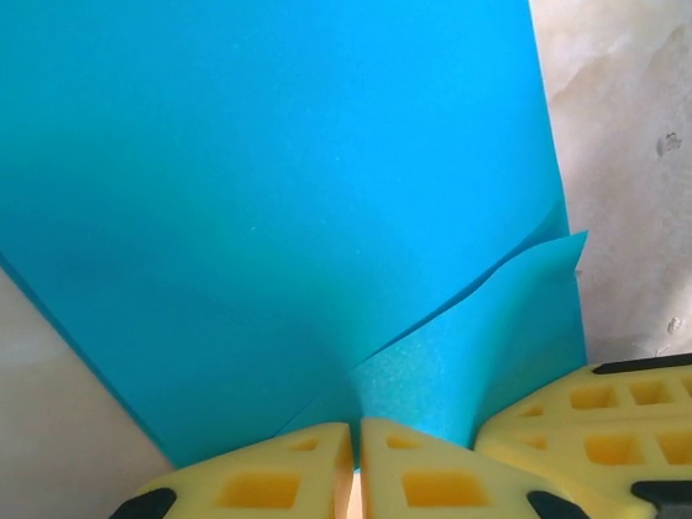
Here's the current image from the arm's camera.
Camera-wise, the point at (379, 211) or the point at (99, 308), which is closer?

The point at (99, 308).

How far away does the point at (303, 121) sit from the point where this was shot in inches?

2.8 in.

does the camera sit more than 7 in from the point at (551, 82)
Yes or no?

No.

i need the depth for the point at (237, 477)
Use inches.

2.7 in.

